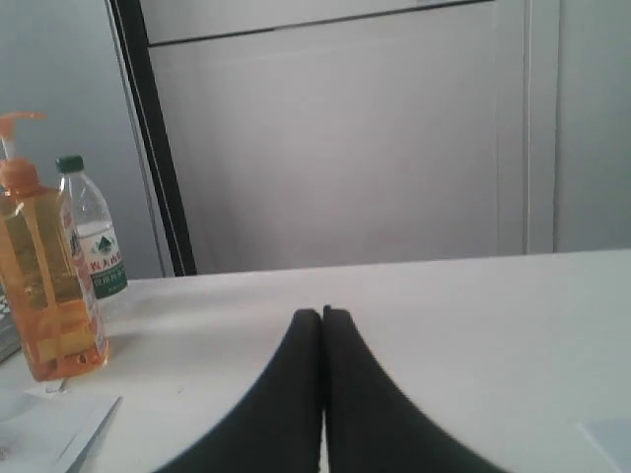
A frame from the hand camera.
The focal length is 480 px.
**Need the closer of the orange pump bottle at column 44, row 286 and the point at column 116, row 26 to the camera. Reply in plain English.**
The orange pump bottle at column 44, row 286 is nearer.

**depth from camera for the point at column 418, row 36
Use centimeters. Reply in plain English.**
The point at column 418, row 36 sits about 100cm away.

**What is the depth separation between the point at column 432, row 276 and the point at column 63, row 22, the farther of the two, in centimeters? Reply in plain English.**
My estimate is 30cm.

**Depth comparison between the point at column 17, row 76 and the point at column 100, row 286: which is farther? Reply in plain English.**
The point at column 17, row 76 is more distant.

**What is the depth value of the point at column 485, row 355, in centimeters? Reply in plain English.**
Close to 50cm.

